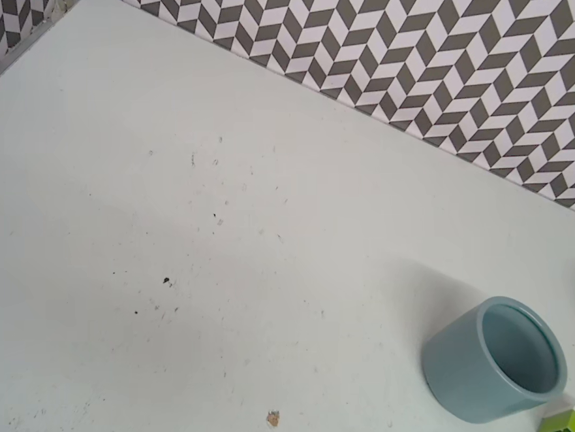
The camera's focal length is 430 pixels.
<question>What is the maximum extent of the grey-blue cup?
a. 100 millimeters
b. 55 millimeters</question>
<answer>a</answer>
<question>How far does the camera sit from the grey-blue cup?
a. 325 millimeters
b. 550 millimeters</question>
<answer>a</answer>
